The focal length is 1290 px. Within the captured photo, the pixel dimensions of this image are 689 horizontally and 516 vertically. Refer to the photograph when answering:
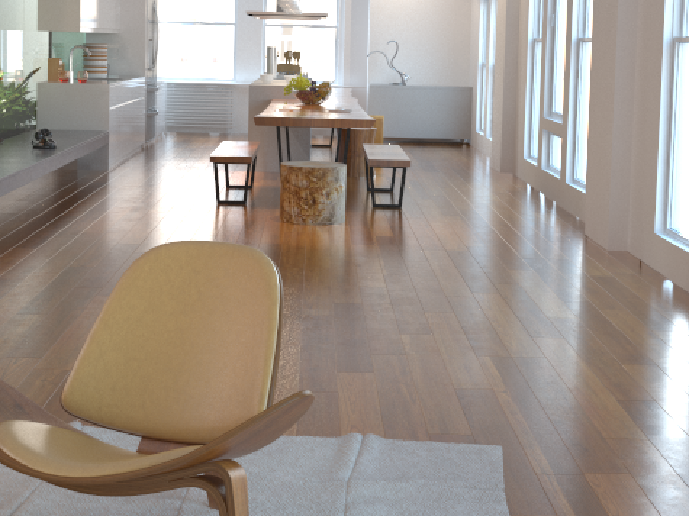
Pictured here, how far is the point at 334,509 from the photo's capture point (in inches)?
139

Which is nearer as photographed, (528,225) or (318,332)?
(318,332)

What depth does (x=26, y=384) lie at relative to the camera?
470cm

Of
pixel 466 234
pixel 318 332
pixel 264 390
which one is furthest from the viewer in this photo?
pixel 466 234

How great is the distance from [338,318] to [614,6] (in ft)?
10.6

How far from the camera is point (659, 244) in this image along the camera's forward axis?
290 inches

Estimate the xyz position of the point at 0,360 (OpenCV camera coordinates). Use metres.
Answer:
(-1.33, 0.39, 5.04)

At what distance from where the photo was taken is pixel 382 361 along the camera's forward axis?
17.0ft

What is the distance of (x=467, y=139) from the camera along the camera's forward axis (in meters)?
16.5

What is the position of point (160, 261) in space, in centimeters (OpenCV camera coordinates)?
(-48, 1, 336)

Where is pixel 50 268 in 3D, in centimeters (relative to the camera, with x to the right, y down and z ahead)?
(-159, 6, 697)

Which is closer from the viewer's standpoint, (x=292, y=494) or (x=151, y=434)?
(x=151, y=434)

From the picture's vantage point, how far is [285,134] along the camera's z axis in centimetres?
1223

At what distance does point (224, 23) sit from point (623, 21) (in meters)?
9.77

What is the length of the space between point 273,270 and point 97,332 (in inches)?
18.6

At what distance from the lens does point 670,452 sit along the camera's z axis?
4.13 metres

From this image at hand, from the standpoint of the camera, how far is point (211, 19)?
55.6 ft

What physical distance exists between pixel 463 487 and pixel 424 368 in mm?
1371

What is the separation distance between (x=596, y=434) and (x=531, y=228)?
4.78m

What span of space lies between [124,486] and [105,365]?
502 millimetres

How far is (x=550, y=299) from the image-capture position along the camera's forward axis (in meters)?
6.51

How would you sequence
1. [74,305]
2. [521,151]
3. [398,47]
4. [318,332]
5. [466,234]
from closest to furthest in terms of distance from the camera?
[318,332], [74,305], [466,234], [521,151], [398,47]
